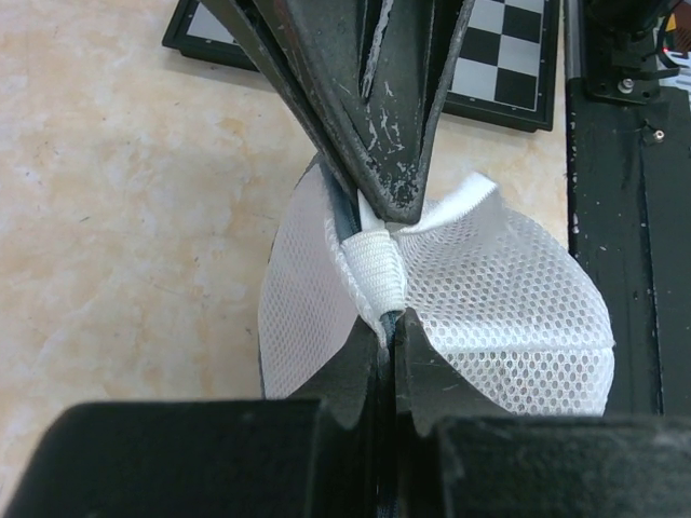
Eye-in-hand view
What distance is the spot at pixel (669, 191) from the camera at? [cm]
About 36.8 cm.
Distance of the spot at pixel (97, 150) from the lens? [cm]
About 36.8 cm.
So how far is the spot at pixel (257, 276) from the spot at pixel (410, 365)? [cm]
About 25.7 cm.
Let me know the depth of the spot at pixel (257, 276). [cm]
About 34.0 cm.
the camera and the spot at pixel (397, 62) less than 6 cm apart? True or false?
False.
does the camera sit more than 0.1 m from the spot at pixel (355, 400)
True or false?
False.
